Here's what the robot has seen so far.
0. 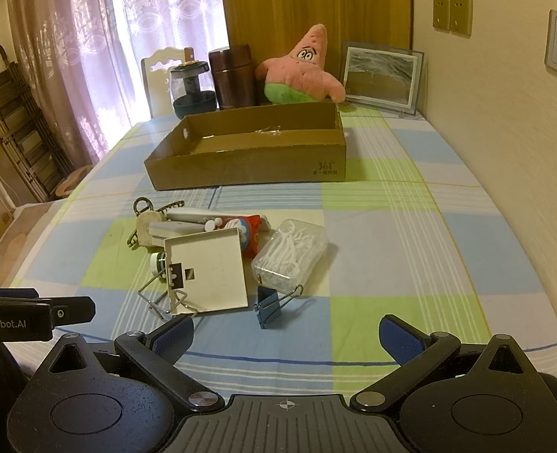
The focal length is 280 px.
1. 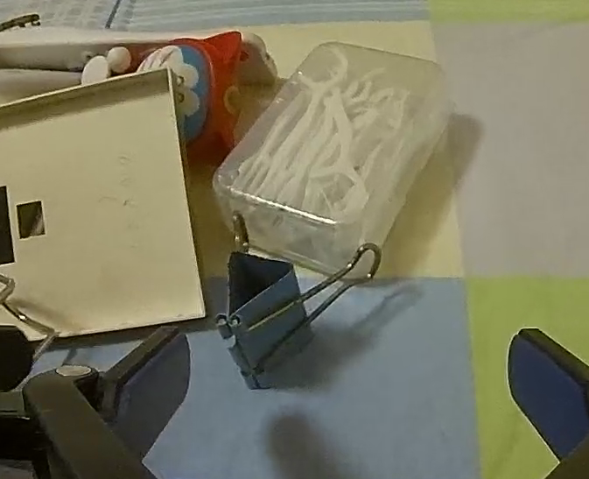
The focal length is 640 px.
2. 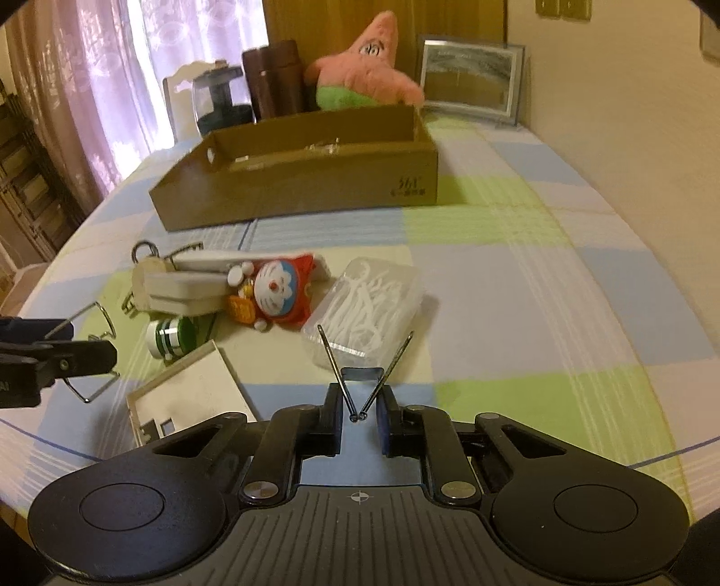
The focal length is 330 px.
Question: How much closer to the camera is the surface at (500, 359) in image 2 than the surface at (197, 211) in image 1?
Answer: 3.3 cm

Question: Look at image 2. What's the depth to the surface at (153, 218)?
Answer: roughly 40.9 cm

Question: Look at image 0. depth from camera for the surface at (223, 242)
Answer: roughly 31.1 cm

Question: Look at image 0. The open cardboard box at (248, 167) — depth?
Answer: roughly 44.0 cm

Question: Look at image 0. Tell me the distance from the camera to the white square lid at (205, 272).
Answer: roughly 30.2 cm

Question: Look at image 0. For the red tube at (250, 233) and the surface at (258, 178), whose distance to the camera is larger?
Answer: the surface at (258, 178)

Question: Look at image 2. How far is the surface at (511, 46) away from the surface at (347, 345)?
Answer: roughly 64.0 cm

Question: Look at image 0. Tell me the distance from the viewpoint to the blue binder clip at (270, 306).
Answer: roughly 25.8 cm

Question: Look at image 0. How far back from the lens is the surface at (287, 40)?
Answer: roughly 65.3 cm

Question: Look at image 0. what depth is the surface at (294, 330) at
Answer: roughly 26.6 cm

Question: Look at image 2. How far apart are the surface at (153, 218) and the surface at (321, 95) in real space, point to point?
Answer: roughly 37.7 cm

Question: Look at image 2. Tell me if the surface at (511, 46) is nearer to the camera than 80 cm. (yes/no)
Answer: yes

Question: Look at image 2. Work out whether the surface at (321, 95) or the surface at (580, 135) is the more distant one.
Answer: the surface at (321, 95)

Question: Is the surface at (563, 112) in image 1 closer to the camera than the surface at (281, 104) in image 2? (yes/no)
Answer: yes

